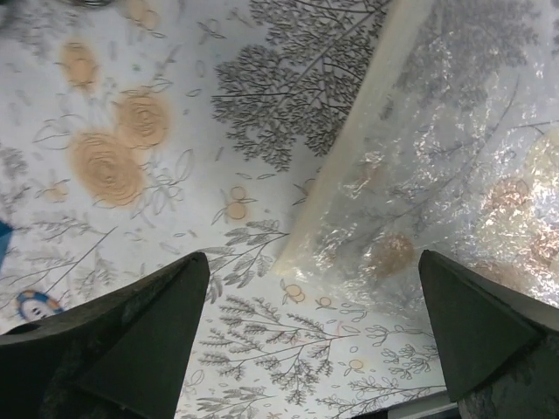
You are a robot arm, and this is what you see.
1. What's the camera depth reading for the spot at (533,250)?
17.8 cm
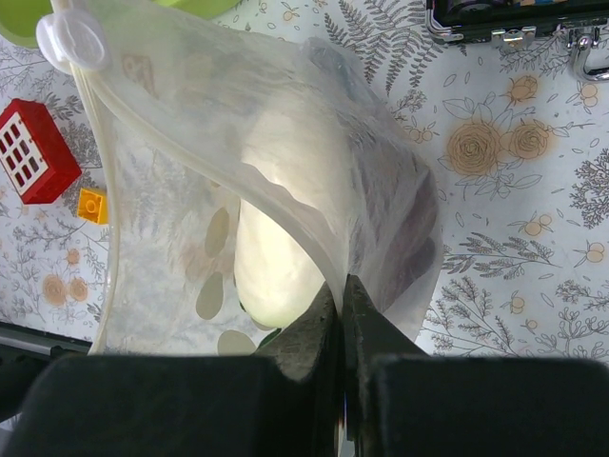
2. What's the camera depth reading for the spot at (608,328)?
28.5 cm
